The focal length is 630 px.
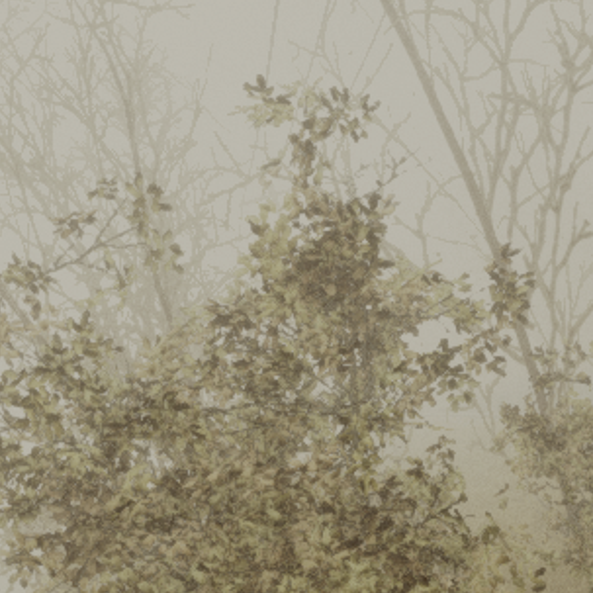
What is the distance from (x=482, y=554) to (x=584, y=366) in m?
34.7

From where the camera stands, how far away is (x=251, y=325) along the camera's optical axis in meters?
4.90

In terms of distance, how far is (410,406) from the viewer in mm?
5082

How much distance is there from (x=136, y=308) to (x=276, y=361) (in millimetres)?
5435

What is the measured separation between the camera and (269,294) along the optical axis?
445cm

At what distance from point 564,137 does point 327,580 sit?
240 inches

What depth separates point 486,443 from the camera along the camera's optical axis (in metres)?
20.5

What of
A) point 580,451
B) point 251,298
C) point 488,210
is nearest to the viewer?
point 251,298

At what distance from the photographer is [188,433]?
4229mm

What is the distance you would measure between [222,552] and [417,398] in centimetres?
202

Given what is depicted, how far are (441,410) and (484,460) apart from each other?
60.8 feet

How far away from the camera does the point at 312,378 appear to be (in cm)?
540

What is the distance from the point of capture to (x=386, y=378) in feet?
13.9

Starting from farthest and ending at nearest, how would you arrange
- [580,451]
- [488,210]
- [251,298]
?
[488,210] → [580,451] → [251,298]

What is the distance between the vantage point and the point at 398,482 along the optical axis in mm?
5354

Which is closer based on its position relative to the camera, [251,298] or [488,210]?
[251,298]

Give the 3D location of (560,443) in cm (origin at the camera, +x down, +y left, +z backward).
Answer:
(155, -270, -646)

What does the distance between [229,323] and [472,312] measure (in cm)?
198

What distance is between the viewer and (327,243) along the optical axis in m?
4.47

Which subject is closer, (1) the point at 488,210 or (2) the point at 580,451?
(2) the point at 580,451

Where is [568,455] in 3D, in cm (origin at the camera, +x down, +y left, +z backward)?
(169, -281, -651)
